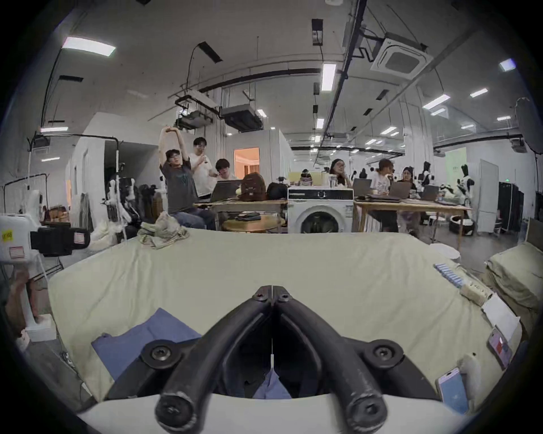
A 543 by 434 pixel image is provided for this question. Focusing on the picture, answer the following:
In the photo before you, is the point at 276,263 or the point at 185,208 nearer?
the point at 276,263

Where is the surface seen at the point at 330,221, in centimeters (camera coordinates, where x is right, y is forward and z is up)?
(53.3, 139.7, -3.9)

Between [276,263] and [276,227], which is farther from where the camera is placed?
[276,227]

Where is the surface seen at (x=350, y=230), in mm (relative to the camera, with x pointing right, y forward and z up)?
(714, 1331, -120)

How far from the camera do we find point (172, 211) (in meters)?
1.651

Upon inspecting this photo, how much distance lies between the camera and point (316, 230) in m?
1.453

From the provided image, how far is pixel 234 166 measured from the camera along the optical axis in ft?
20.646

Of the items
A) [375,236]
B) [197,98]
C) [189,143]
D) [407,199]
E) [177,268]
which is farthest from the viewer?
[189,143]

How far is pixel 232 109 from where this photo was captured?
4.525 meters

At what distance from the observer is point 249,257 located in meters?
0.710

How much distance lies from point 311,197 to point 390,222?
1373 mm

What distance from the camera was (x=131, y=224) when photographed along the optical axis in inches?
87.60

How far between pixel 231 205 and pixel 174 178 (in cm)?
83.7

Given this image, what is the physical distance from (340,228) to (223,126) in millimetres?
6491

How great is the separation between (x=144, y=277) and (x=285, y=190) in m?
1.337

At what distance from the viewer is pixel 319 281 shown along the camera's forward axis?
1.660ft

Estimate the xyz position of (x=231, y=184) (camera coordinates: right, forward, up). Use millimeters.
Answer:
(-443, 1725, 360)

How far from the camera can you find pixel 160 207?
4213 millimetres

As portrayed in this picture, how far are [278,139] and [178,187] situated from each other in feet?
17.328

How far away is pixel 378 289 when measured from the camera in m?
0.409

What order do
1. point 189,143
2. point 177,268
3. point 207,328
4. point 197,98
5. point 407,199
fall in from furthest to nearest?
point 189,143, point 197,98, point 407,199, point 177,268, point 207,328

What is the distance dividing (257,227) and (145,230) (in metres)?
1.143
